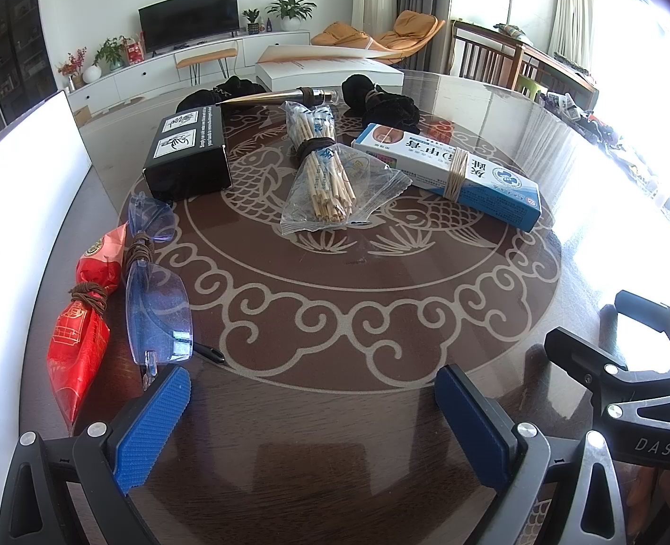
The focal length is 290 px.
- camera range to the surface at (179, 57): 69.1 inches.
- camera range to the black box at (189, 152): 6.4 inches.
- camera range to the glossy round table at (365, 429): 4.1 inches.
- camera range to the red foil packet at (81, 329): 3.6 inches.
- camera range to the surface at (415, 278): 6.0 inches.
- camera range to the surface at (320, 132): 7.3 inches.
